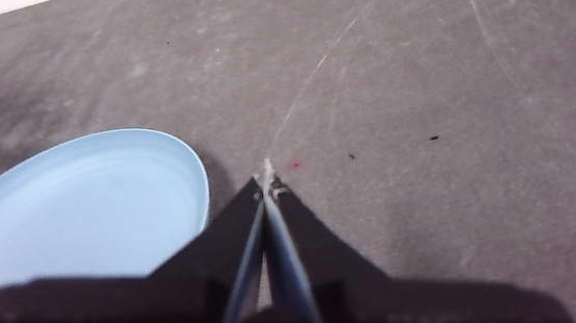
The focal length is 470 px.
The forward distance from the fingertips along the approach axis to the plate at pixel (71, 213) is 6.3 inches.
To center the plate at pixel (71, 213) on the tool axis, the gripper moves 5.3 inches to the left and 4.7 inches down.
